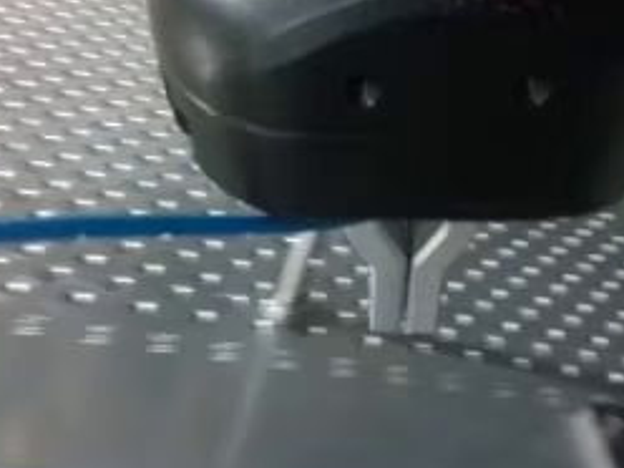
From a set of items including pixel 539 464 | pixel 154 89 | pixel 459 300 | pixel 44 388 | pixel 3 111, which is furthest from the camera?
pixel 154 89

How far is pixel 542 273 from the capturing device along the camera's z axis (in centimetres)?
33.3

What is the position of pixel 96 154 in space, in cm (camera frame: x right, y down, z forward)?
(-8.9, -3.2, 32.4)

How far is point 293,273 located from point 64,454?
93mm

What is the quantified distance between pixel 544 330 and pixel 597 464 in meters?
0.07

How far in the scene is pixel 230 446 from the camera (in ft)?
0.71

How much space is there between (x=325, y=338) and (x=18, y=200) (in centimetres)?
12.4

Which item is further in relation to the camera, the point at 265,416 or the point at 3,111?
the point at 3,111

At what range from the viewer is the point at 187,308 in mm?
260

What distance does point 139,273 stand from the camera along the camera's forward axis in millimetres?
270

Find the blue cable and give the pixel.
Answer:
(44,227)

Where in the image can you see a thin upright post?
[293, 280]

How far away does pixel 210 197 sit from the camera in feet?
1.04

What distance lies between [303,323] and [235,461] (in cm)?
6.6

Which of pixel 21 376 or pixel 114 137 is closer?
pixel 21 376

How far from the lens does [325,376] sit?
250mm

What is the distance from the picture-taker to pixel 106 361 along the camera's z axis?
0.23 m

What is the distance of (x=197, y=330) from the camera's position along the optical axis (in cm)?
25.2

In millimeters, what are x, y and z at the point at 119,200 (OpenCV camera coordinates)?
(-74, -13, 299)
